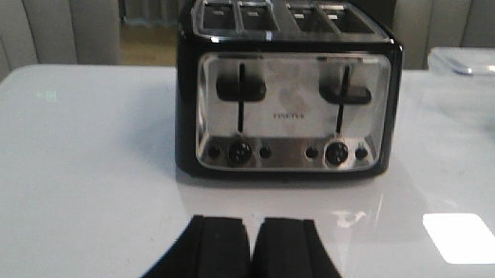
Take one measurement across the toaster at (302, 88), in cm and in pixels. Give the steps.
True span ≈ 24.3 cm
Opposite edges: (177, 85), (397, 91)
Span in pixels = √((397 − 177)² + (91 − 85)²) = 220 px
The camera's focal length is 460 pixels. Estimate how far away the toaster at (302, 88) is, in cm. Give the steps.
Depth = focal length × true span ÷ span in pixels = 460 × 24.3 ÷ 220 = 50.8 cm
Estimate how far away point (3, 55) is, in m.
1.353
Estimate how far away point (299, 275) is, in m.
0.090
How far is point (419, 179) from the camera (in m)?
0.589
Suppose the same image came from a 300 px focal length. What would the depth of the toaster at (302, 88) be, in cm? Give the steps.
Depth = focal length × true span ÷ span in pixels = 300 × 24.3 ÷ 220 = 33.1 cm
